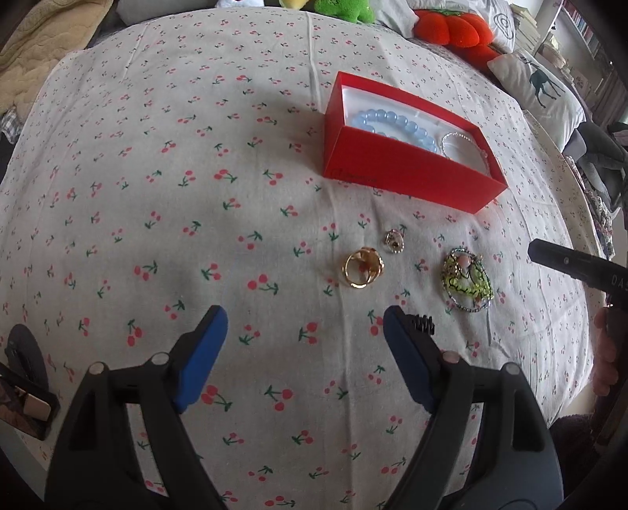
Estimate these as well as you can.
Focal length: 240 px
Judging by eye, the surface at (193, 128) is 18.3 centimeters from the camera.
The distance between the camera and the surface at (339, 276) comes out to 15.7 centimeters.
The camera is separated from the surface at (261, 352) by 12.7 centimeters.
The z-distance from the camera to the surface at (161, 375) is 6.0 centimeters.
